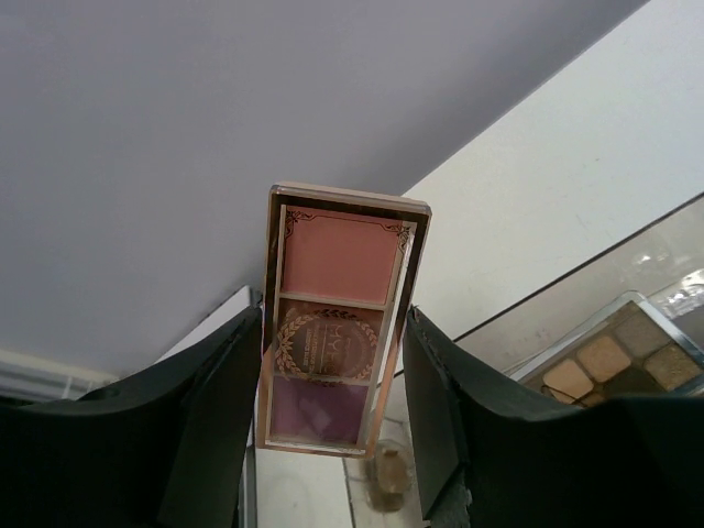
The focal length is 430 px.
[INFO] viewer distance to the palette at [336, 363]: 14.7cm
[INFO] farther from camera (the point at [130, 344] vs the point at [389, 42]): the point at [130, 344]
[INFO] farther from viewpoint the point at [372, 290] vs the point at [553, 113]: the point at [553, 113]
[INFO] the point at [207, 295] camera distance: 52.7cm
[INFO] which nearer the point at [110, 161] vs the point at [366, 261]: the point at [366, 261]
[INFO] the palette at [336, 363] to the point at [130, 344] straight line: 52.6cm
